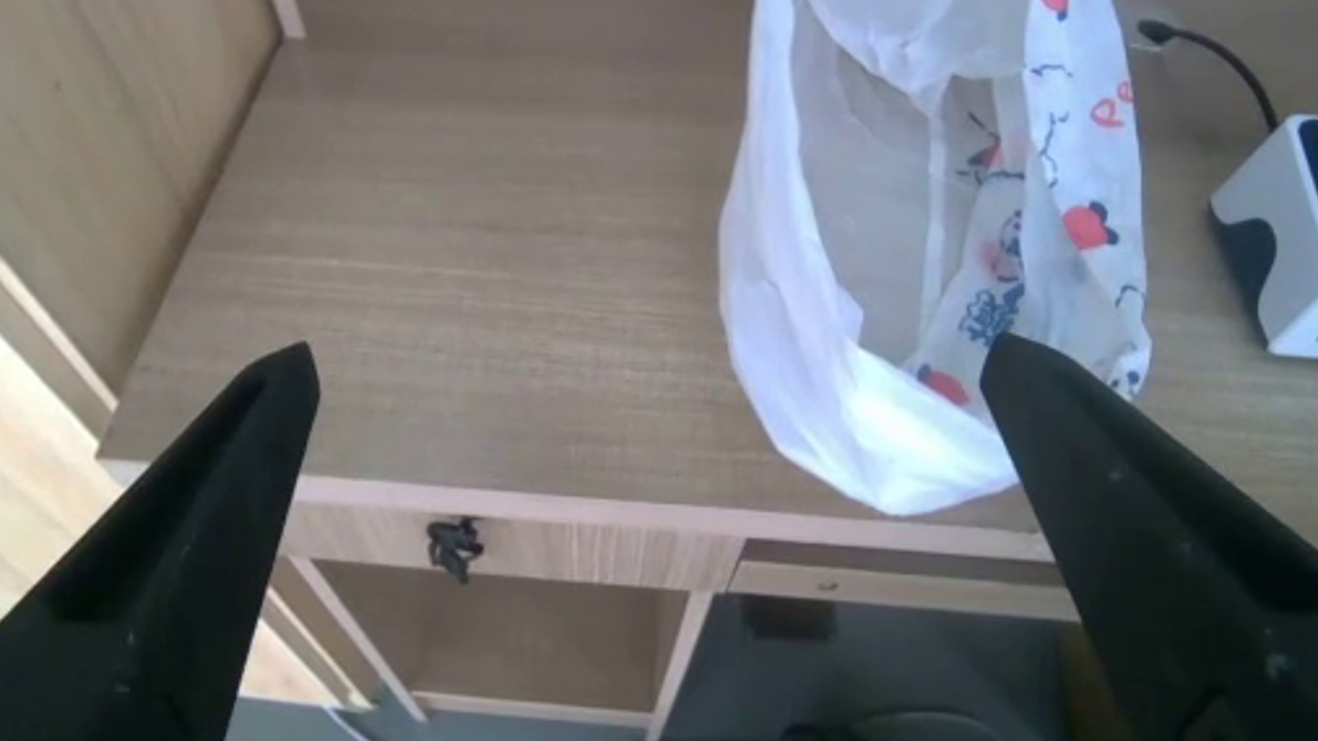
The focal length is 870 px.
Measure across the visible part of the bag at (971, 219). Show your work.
Real size ≈ 19.3 cm
Endpoints: (721, 219), (1142, 219)
Size in pixels = 1142 - 721 = 421 px
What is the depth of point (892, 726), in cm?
99.5
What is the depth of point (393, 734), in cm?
100.0
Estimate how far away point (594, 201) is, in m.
0.485
